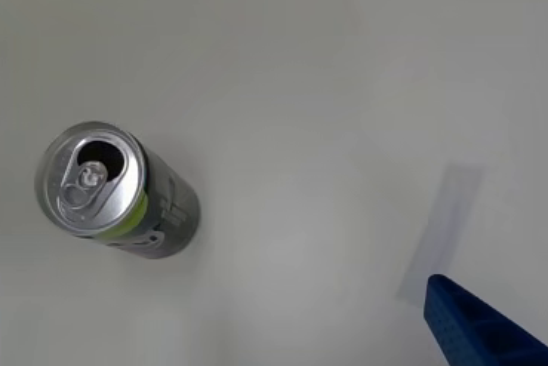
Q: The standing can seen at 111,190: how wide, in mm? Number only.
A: 49
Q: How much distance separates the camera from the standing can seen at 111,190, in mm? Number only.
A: 255
